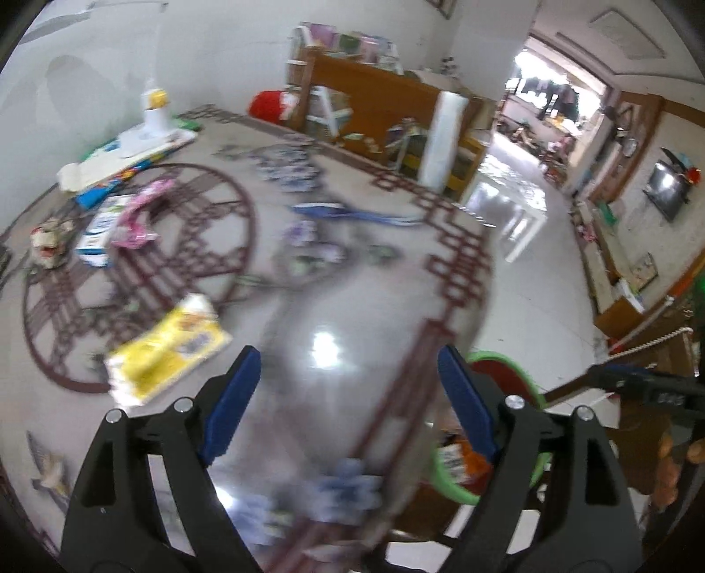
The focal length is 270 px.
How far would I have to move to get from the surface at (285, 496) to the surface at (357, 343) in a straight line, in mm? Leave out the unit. 166
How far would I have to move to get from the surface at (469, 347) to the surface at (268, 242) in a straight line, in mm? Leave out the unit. 287
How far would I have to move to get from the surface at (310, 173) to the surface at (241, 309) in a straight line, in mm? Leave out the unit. 290
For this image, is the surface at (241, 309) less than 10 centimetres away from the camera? No
